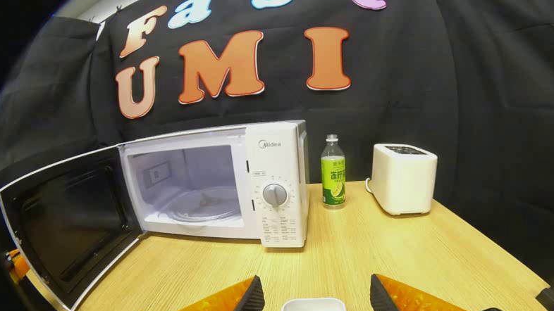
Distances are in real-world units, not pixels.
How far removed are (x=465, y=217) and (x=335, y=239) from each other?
2.193 feet

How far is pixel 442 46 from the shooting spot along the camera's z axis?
596 millimetres

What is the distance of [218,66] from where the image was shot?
2.449ft

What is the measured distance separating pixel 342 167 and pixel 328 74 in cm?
39.5

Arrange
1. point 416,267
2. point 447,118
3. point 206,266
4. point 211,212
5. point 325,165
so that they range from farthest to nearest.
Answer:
point 447,118 → point 325,165 → point 211,212 → point 206,266 → point 416,267

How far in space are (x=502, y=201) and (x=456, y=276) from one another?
579 millimetres

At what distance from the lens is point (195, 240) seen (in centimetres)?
43.0

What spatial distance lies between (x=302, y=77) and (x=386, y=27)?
40.2 centimetres

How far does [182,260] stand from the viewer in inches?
13.85

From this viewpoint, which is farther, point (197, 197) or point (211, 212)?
point (197, 197)

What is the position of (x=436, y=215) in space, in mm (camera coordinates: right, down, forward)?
(368, 152, 403)

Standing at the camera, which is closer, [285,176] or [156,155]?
[285,176]

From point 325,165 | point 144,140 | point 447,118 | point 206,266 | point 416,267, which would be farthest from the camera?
point 447,118

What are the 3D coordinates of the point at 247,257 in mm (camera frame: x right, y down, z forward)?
(-60, 202, 359)

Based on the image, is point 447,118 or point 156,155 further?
point 447,118

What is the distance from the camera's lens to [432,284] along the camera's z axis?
0.664 ft

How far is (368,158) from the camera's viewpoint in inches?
29.50

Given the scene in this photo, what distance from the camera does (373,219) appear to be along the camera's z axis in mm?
449

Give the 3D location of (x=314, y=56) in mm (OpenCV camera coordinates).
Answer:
(115, -395, 701)

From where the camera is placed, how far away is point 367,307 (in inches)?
7.74

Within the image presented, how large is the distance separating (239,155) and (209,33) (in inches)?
27.09

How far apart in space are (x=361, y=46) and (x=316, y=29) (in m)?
0.18

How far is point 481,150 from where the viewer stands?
1.807 feet
